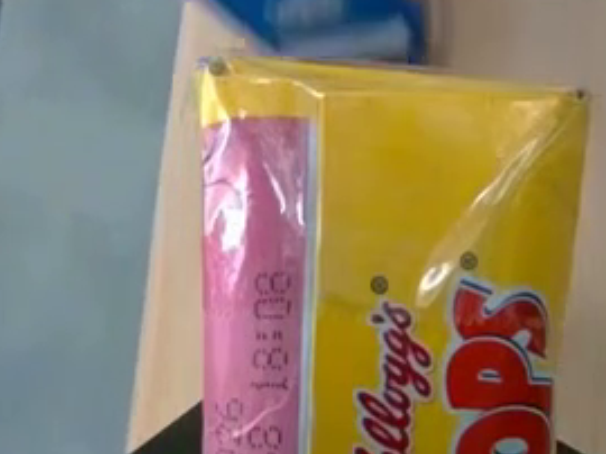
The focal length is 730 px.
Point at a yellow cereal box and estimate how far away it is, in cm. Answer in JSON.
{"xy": [393, 176], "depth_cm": 6.9}
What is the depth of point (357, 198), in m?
0.07
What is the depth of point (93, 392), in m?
1.52
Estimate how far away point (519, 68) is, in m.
0.19
